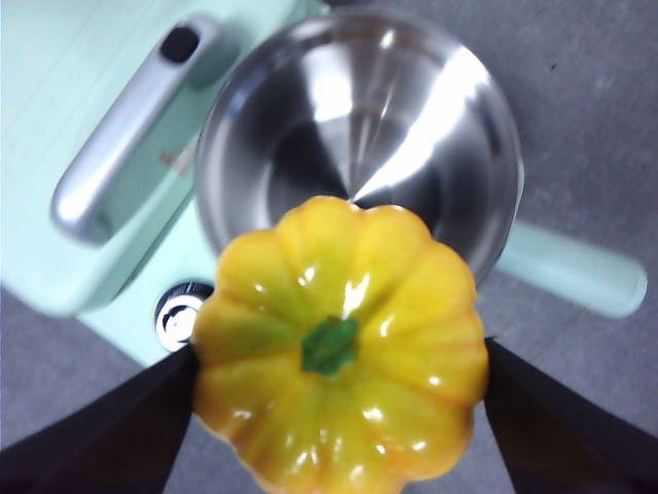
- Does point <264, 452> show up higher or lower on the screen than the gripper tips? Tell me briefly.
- Point <264, 452> is lower in the photo.
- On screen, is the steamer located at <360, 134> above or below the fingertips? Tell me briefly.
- In the photo, the steamer located at <360, 134> is above the fingertips.
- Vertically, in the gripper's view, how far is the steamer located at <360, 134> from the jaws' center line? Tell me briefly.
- 3.6 centimetres up relative to the gripper axis.
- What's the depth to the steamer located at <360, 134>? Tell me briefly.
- It's about 26.4 centimetres away.
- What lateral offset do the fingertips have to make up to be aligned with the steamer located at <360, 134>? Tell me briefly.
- Best guess: 1.3 centimetres right.
